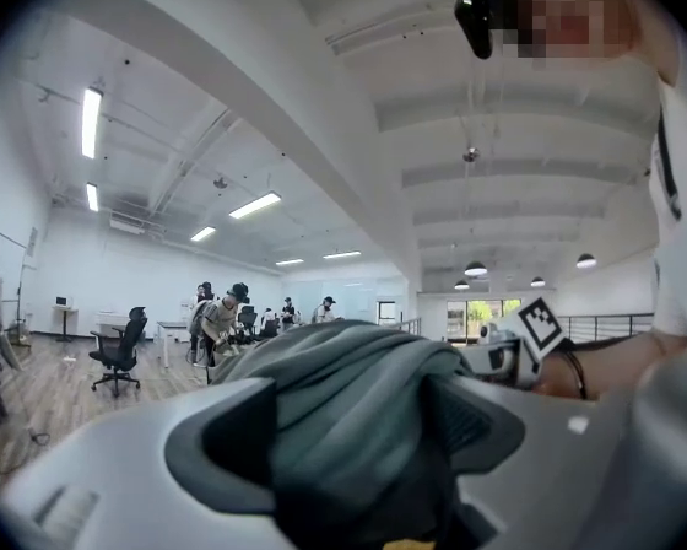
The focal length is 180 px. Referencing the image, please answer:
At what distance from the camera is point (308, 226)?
543.0 centimetres

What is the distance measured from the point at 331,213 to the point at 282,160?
1979 mm

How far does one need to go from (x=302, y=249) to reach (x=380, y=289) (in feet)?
10.127

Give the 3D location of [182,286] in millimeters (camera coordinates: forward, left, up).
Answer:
(4553, 4821, -282)

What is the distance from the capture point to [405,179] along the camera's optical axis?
336.4 cm

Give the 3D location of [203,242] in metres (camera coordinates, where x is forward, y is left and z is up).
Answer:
(4.937, 4.312, 1.049)

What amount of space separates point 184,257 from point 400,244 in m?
5.997

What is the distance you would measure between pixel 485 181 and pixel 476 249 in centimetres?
312.3

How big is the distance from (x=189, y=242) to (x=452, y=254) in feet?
27.351

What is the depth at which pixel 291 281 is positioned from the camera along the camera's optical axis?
21.217 ft

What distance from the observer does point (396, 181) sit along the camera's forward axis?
10.310 ft

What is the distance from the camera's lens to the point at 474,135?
2.085 m

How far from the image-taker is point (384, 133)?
224.5 cm

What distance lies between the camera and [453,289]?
5.891m

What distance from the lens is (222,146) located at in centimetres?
243.1

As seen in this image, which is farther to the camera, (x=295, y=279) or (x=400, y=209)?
(x=295, y=279)

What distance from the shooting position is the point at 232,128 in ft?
6.490

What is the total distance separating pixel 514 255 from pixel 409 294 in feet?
13.750

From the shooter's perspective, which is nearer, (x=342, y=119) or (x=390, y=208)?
(x=342, y=119)

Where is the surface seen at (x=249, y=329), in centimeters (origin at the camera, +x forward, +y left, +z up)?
(383.5, 212.7, -121.4)

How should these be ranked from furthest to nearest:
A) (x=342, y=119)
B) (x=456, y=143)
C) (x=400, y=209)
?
(x=400, y=209)
(x=456, y=143)
(x=342, y=119)

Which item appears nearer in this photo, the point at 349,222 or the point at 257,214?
the point at 257,214

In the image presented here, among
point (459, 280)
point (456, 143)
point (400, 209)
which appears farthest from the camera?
point (459, 280)
